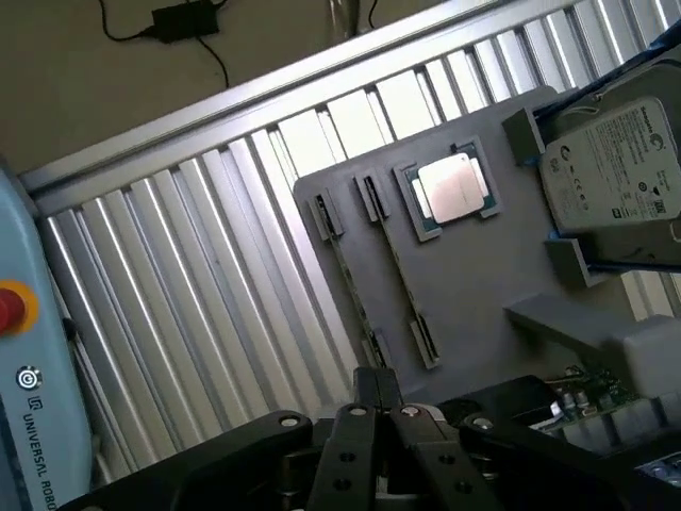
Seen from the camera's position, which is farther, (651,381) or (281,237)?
(281,237)

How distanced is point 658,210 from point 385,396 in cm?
17.8

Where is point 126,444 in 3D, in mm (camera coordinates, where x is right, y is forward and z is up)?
(-167, 324, -144)

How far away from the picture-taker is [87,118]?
113.2cm

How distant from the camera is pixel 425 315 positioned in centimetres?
29.6

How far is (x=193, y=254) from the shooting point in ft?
1.04

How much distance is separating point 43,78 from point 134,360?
118.6cm

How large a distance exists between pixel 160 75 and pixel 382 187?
1064 mm

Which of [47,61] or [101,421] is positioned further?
[47,61]

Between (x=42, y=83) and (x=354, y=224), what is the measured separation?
1.25 m

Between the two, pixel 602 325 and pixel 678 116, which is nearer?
pixel 678 116

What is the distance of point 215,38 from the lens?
1.11 meters

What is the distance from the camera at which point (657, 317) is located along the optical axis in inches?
7.22

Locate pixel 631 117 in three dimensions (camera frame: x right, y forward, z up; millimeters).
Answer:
(143, 202, 70)

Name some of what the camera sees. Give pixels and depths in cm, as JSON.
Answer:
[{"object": "hard drive", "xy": [611, 159], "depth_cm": 22.5}]

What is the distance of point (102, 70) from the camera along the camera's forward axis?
1.12m

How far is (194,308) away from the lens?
319 mm

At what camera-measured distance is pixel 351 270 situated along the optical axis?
311 mm
